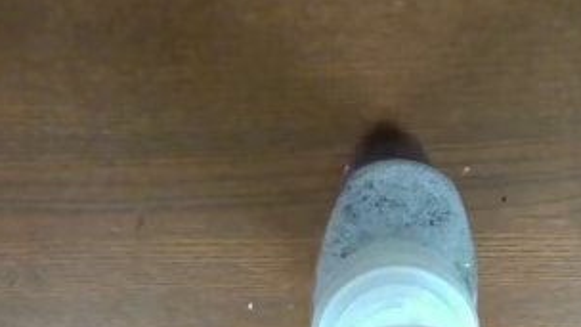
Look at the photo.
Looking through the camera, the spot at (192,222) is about 11 in away.
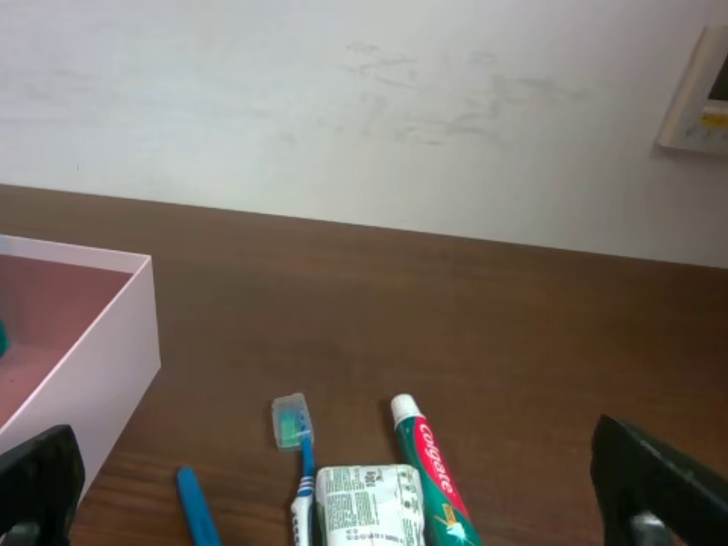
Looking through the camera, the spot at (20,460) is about 3 in away.
